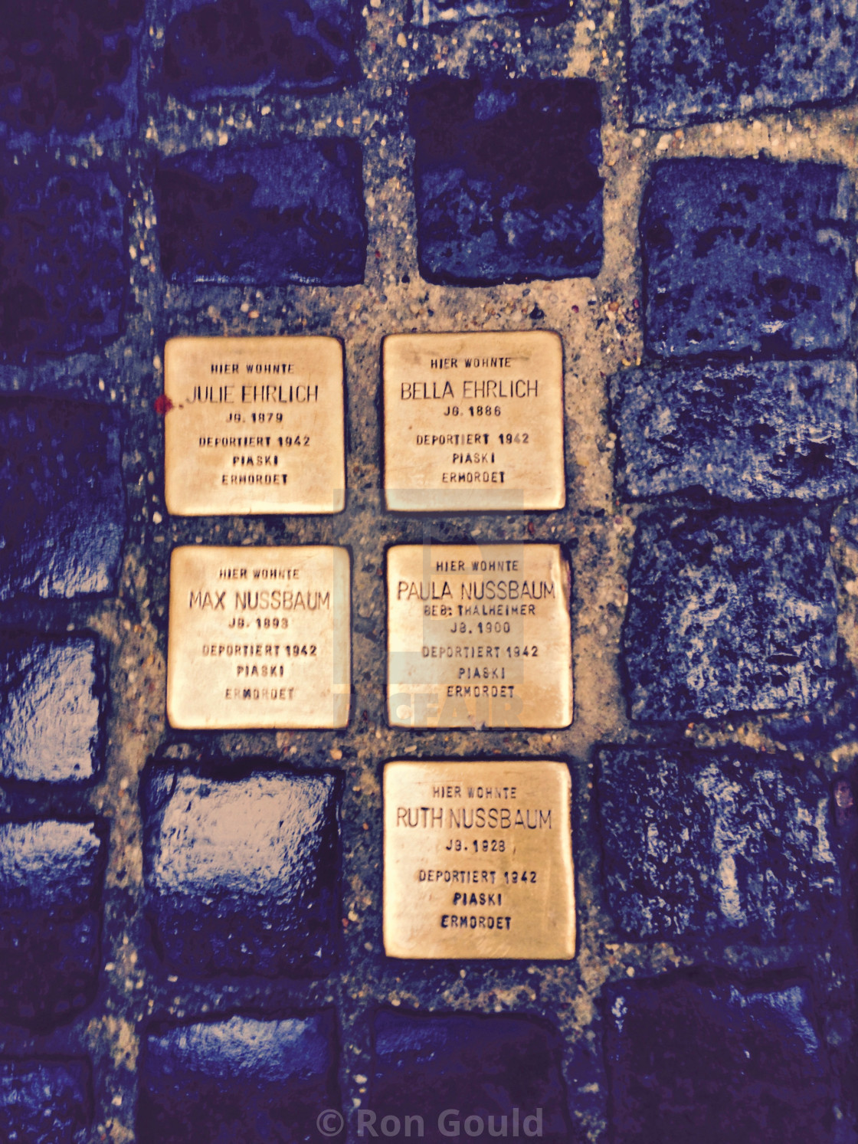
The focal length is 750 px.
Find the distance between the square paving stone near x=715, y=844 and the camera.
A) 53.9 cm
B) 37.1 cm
B
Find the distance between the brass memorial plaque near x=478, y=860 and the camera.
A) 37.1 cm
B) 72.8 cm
A
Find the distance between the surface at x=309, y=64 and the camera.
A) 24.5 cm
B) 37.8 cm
B
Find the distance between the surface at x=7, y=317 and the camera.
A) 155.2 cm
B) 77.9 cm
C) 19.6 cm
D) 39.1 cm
D
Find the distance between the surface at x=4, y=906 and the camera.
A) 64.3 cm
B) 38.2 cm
B
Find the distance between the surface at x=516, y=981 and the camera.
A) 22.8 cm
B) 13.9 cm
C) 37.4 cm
C
